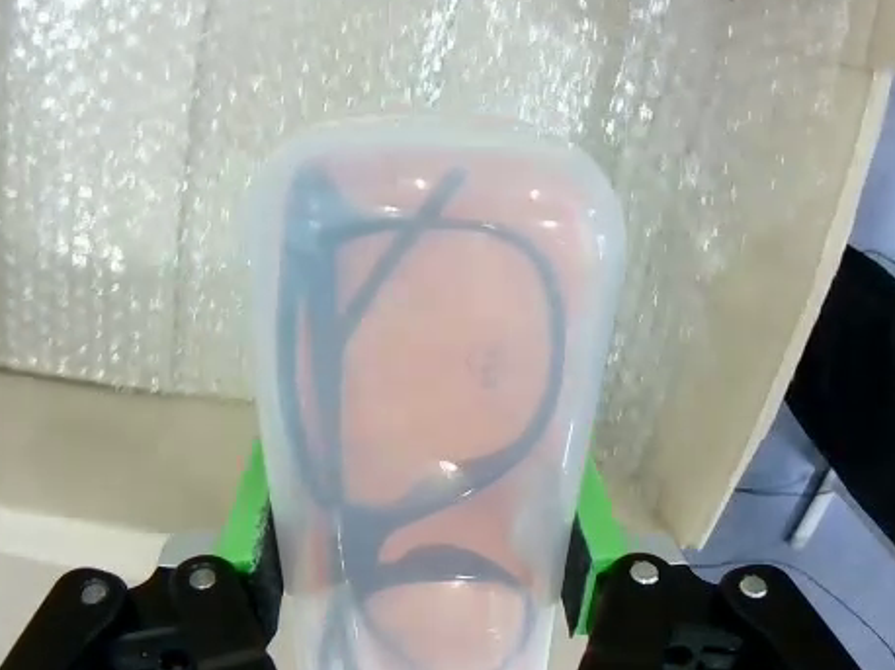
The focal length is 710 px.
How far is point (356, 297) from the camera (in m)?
0.109
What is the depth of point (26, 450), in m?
0.246
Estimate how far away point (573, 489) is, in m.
0.122
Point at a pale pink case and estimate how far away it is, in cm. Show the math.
Position in the image: (426, 403)
Endpoints: (261, 416), (591, 429)
Size in pixels = √((591 - 261)² + (429 - 416)²) = 330 px
Actual size ≈ 5.7 cm
Distance = focal length × actual size / size in pixels = 710 × 5.7 / 330 = 12.3 cm
